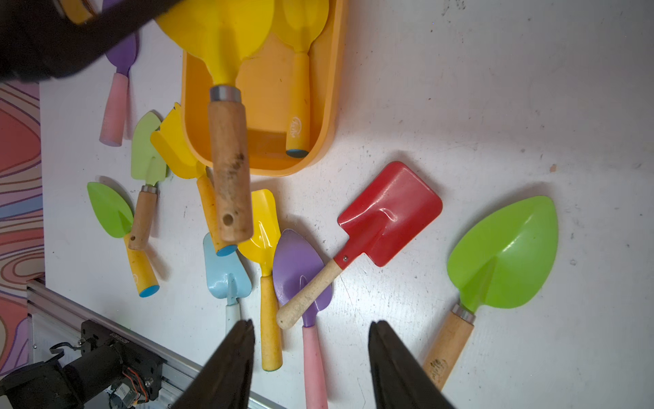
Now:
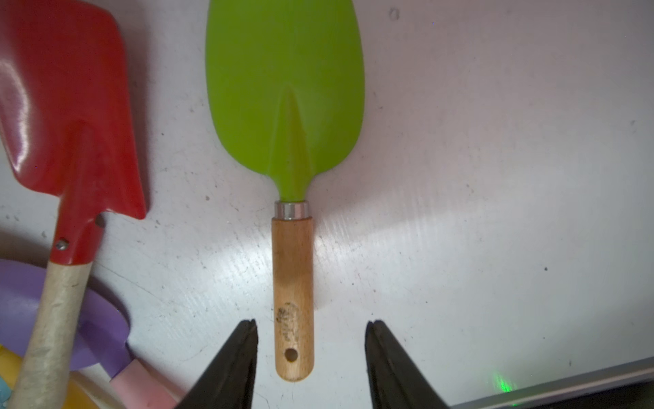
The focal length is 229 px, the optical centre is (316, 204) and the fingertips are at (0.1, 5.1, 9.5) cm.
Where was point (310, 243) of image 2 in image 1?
[468, 338]
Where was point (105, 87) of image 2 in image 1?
[410, 213]
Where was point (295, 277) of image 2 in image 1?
[455, 350]
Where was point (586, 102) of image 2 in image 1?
out of view
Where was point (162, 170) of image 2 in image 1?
[402, 252]
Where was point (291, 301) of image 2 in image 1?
[446, 360]
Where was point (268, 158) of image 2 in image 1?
[463, 280]
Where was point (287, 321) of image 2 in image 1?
[438, 368]
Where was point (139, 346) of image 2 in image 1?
[320, 318]
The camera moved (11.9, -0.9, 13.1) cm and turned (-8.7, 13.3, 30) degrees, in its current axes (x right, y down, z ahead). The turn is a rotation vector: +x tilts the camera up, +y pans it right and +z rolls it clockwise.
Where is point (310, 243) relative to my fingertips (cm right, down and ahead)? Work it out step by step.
Same point in image 1: (468, 338)
Lens distortion: small
With the camera's turn undone = (468, 338) rotated by (8.7, -13.3, -30) degrees = (427, 219)
Parallax in x = 427 - 310 = 117 px
Pixels from centre = 427 - 316 = 111 px
Depth = (focal length * move right - pixels from centre * move ahead) / parallax = (229 * 11.9 - 111 * 13.1) / 117 = (2725.1 - 1454.1) / 117 = 1271 / 117 = 10.9 cm
Right of the camera ≈ -0.3 cm
Down from the camera ≈ 1.7 cm
From the fingertips = (right, down, depth) - fingertips = (-0.3, 1.7, 10.9) - (0.1, 5.1, 9.5) = (-0.4, -3.4, 1.4) cm
Between the fingers? no
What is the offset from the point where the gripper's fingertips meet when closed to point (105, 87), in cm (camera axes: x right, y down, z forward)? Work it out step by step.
Same point in image 1: (410, 213)
Lens distortion: small
With the camera's turn undone = (410, 213) rotated by (8.7, -13.3, -30) degrees = (339, 147)
Parallax in x = 339 - 105 = 234 px
Pixels from centre = 339 - 316 = 23 px
Depth = (focal length * move right - pixels from centre * move ahead) / parallax = (229 * 11.9 - 23 * 13.1) / 234 = (2725.1 - 301.3) / 234 = 2423.8 / 234 = 10.4 cm
Right of the camera ≈ -9.6 cm
Down from the camera ≈ -4.9 cm
From the fingertips = (right, down, depth) - fingertips = (-9.6, -4.9, 10.4) - (0.1, 5.1, 9.5) = (-9.7, -10.0, 0.9) cm
Between the fingers? no
